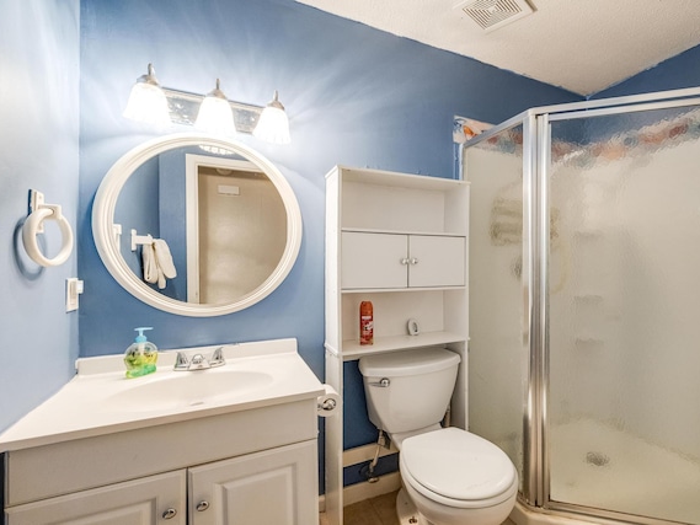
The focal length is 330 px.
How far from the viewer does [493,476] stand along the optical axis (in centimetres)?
110

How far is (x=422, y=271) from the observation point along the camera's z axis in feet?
4.92

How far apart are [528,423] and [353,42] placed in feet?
6.45

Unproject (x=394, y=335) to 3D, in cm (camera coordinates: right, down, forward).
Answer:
(23, 37, 167)

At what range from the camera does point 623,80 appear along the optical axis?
2.03 meters

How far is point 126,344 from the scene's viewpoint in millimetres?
1252

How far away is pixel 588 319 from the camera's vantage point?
1448 mm

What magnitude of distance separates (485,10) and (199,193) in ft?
4.99

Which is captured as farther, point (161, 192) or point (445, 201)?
point (445, 201)

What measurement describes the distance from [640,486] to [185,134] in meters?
2.40

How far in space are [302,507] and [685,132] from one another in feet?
6.61

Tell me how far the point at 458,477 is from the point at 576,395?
740 mm

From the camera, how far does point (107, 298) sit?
124 cm

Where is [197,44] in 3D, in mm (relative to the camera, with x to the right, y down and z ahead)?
(-614, -883, 1355)

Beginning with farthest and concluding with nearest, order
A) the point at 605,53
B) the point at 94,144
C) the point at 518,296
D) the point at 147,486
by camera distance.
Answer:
the point at 605,53 > the point at 518,296 > the point at 94,144 > the point at 147,486

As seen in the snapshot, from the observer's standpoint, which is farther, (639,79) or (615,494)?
(639,79)

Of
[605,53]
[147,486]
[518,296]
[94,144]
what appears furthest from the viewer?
[605,53]

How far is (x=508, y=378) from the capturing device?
5.16 feet

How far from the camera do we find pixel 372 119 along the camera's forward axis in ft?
5.34

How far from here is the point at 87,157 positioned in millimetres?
1221

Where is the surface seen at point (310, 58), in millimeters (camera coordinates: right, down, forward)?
(-176, -940, 1515)

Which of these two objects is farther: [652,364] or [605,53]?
[605,53]

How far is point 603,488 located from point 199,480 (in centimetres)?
164
